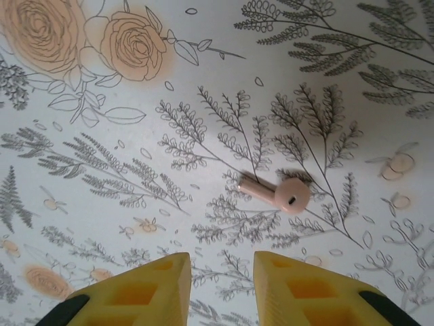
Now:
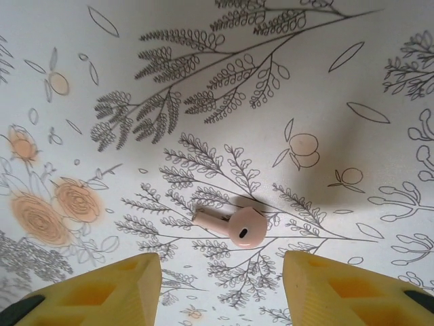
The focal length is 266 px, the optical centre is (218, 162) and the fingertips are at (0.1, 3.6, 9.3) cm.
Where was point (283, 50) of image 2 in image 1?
out of view
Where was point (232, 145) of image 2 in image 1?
[359, 125]
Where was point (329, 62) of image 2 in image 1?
out of view
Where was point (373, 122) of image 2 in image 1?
out of view
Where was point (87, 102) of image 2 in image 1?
out of view
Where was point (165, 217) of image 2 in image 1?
[227, 135]
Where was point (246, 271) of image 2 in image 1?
[247, 218]
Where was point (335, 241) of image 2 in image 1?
[339, 234]
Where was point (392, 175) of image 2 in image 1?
[420, 216]
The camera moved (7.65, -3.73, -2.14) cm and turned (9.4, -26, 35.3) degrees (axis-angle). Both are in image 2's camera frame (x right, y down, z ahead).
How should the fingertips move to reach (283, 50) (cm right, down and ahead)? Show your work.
Same point in image 1: out of view, so can't triangulate
Depth ≈ 7.9 cm
Right of the camera = (x − centre x) × depth ÷ focal length = (283 − 218) × 7.9 ÷ 266 = 1.9 cm
Down from the camera = (y − centre y) × depth ÷ focal length = (50 − 162) × 7.9 ÷ 266 = -3.3 cm
From the fingertips = (right, down, depth) − fingertips = (1.9, -3.3, 7.9) − (0.1, 3.6, 9.3) = (1.8, -6.9, -1.4) cm
Between the fingers? no
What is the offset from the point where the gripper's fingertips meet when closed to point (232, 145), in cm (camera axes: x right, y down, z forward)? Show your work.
Same point in image 1: (359, 125)
Lens distortion: small
Without the rotation = (359, 125) rotated by (-9.4, 26, -35.3) degrees = (495, 14)
Parallax in x = 495 − 232 = 263 px
Pixels from centre = 495 − 218 = 277 px
Depth = (focal length × move right − pixels from centre × move ahead) ÷ parallax = (266 × 7.65 − 277 × (-2.14)) ÷ 263 = (2034.9 − (-592.78)) ÷ 263 = 2627.68 ÷ 263 = 10.0 cm
Right of the camera = (x − centre x) × depth ÷ focal length = (232 − 218) × 10.0 ÷ 266 = 0.5 cm
Down from the camera = (y − centre y) × depth ÷ focal length = (145 − 162) × 10.0 ÷ 266 = -0.6 cm
From the fingertips = (right, down, depth) − fingertips = (0.5, -0.6, 10.0) − (0.1, 3.6, 9.3) = (0.4, -4.2, 0.7) cm
Between the fingers? no
